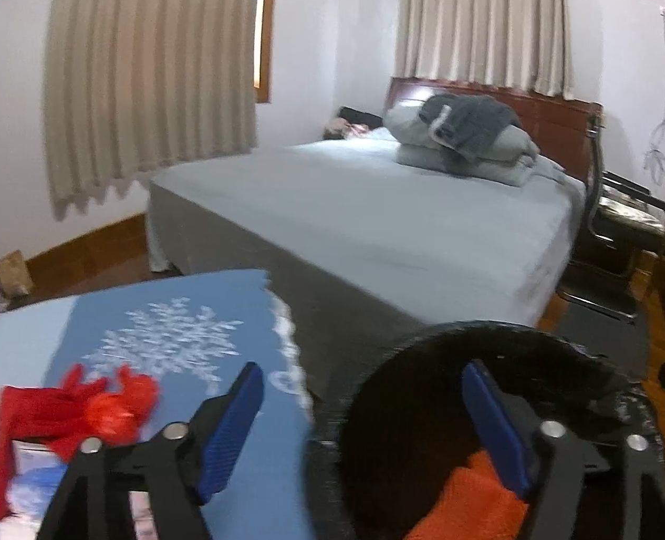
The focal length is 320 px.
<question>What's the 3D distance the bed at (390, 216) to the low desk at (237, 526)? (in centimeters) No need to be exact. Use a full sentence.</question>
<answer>The distance of the bed at (390, 216) from the low desk at (237, 526) is about 75 cm.</answer>
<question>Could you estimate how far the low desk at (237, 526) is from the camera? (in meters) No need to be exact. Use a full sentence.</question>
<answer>The low desk at (237, 526) is at a depth of 0.17 m.</answer>
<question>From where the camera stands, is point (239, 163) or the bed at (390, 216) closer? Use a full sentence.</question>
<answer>Comparing how far point (239, 163) and the bed at (390, 216) are from the camera, the nearer is the bed at (390, 216).</answer>
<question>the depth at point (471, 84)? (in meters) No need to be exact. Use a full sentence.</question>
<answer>Looking through the camera, point (471, 84) is about 1.96 m away.</answer>
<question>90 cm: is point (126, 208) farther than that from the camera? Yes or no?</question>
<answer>Yes</answer>
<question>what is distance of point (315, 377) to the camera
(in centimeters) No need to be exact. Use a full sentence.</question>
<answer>Measured from the camera, point (315, 377) is 79 cm away.</answer>
